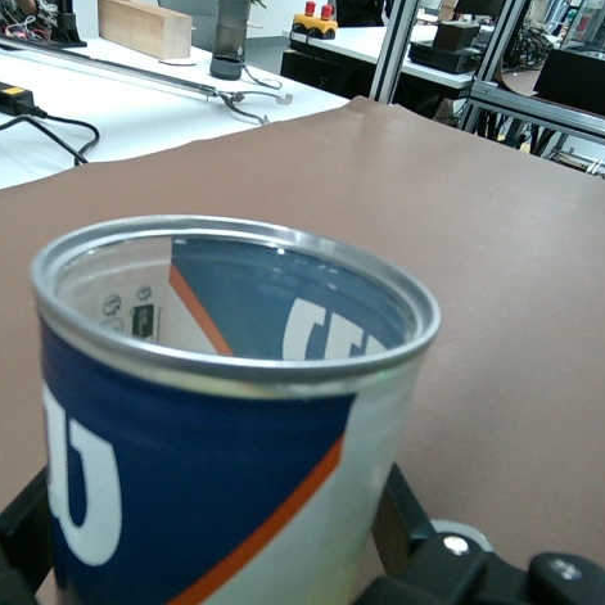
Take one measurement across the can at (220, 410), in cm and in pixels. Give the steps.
Actual size ≈ 8.4 cm
Edge pixels: (45, 410), (407, 410)
Size in pixels = 407 − 45 = 362 px
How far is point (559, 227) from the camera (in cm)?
67.8
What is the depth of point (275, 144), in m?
0.775
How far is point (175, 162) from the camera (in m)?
0.667
